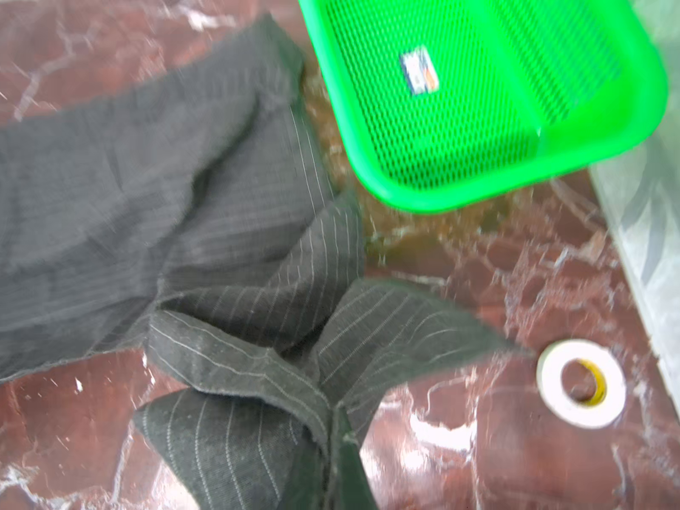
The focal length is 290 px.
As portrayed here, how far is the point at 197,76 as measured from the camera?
0.361 m

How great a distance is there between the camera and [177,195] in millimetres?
294

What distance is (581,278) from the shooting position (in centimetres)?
31.6

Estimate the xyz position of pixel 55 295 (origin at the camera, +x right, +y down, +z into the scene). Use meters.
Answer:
(-0.314, 0.041, 0.297)

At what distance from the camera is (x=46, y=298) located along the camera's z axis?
0.297 m

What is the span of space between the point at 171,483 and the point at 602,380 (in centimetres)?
42.8

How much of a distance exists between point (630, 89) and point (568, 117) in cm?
5.8

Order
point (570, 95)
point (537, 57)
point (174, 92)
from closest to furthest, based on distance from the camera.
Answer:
point (570, 95)
point (537, 57)
point (174, 92)

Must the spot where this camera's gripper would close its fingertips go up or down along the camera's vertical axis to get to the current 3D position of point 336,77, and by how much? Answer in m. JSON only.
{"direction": "up", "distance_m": 0.197}

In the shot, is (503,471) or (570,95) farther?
(570,95)

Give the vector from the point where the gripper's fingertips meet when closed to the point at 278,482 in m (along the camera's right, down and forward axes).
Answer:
(-0.016, 0.027, 0.010)

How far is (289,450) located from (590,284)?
0.350 meters

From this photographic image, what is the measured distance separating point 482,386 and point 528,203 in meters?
0.193

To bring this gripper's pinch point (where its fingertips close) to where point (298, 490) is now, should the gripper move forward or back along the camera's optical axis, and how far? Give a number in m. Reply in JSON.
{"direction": "back", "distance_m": 0.033}

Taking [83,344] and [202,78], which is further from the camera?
[202,78]

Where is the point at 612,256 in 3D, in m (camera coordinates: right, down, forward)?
(0.287, 0.002, 0.321)

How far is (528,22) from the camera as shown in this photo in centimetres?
33.1

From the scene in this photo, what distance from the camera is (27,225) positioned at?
1.015ft

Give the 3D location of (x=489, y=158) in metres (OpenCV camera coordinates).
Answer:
(0.169, -0.103, 0.338)

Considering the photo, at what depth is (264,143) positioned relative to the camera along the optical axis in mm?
331

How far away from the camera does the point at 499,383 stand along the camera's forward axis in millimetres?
294

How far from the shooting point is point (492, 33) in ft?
1.192

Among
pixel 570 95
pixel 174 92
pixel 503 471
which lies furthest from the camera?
pixel 174 92

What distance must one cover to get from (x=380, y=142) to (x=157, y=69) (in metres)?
0.309

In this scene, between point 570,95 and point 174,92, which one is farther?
point 174,92

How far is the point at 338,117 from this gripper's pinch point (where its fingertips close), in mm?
223
